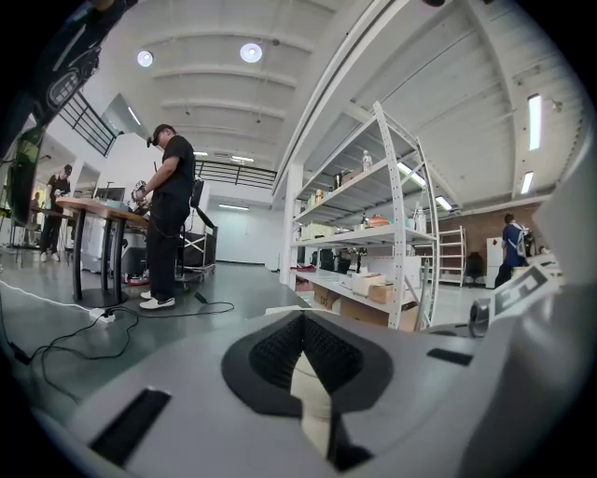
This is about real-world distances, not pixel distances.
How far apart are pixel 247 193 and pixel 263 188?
0.53 meters

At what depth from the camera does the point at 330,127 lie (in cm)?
180.6

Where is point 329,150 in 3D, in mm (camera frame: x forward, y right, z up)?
(2348, 552, 1663)

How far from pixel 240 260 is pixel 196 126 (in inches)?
215.60

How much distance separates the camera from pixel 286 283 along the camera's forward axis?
7.548ft

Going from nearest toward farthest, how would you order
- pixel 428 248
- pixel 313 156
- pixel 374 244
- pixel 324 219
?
pixel 374 244, pixel 324 219, pixel 313 156, pixel 428 248

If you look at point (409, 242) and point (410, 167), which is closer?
point (409, 242)

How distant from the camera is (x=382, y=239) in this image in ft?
3.30

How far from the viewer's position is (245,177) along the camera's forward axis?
167.57 inches

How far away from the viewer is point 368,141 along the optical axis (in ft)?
3.22

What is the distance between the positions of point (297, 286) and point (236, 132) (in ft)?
19.42

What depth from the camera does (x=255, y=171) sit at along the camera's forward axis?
4379 millimetres

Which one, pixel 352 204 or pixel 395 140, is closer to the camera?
pixel 395 140

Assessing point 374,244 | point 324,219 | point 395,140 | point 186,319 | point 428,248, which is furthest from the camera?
point 428,248

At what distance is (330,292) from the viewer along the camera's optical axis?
1.56m

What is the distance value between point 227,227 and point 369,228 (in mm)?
4531

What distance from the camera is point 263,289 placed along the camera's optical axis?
1923 millimetres

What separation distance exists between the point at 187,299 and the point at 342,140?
3101 mm

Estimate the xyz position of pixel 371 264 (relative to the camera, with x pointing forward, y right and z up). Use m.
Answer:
(1.104, 0.603, -0.211)

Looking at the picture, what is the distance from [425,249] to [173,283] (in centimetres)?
648.3

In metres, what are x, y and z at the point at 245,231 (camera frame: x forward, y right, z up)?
(4.545, -1.824, 0.288)

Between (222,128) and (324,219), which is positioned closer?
(324,219)

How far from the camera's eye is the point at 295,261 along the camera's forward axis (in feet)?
7.76
